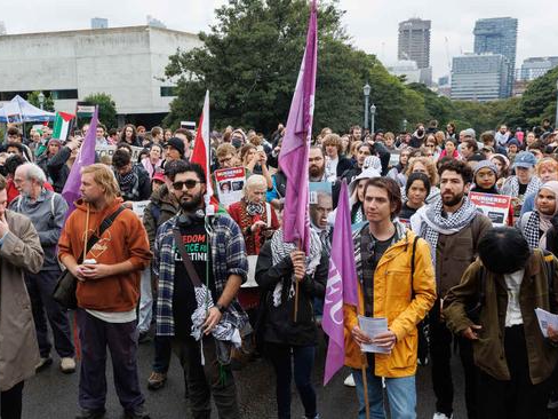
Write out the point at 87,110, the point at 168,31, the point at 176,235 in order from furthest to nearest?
the point at 168,31 > the point at 87,110 > the point at 176,235

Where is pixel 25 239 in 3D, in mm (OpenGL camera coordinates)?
(-1823, -218, -4011)

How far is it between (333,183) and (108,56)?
58949mm

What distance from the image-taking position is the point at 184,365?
4.19 metres

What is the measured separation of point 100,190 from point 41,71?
65.0 meters

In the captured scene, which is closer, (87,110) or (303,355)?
(303,355)

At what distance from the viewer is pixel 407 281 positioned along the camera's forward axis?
3583 mm

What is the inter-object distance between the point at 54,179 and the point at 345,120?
3295 centimetres

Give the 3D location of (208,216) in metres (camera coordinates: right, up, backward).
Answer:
(-0.50, -0.05, -4.00)

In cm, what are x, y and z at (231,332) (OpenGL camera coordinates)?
(-34, -87, -397)

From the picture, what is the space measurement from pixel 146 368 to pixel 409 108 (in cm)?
7206

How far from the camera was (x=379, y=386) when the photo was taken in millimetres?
3809

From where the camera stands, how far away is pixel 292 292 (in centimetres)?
397

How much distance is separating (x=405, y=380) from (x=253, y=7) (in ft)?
119

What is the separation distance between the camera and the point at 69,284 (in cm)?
436

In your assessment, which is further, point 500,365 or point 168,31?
point 168,31

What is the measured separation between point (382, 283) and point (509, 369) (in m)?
0.93

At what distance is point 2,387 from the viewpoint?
3816 millimetres

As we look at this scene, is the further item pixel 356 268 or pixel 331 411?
pixel 331 411

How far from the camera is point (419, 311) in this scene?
3.56 metres

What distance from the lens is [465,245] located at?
4384 mm

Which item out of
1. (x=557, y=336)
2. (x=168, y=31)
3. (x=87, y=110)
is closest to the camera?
(x=557, y=336)

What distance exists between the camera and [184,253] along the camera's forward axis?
3965 mm
